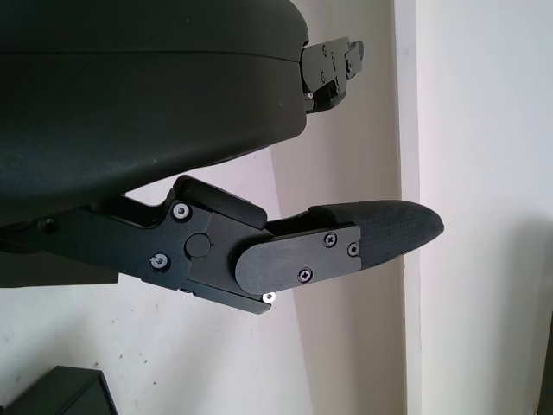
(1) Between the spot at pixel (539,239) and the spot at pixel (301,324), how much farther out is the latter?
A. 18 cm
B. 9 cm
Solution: A
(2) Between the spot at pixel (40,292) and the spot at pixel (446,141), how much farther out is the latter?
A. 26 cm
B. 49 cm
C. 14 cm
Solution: A
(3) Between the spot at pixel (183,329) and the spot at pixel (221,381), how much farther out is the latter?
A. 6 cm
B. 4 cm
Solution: A
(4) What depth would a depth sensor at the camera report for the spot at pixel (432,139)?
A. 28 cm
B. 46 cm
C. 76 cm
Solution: B
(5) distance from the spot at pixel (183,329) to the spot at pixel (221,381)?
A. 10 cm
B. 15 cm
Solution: A
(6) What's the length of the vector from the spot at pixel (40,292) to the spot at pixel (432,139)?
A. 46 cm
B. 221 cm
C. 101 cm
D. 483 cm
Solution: A
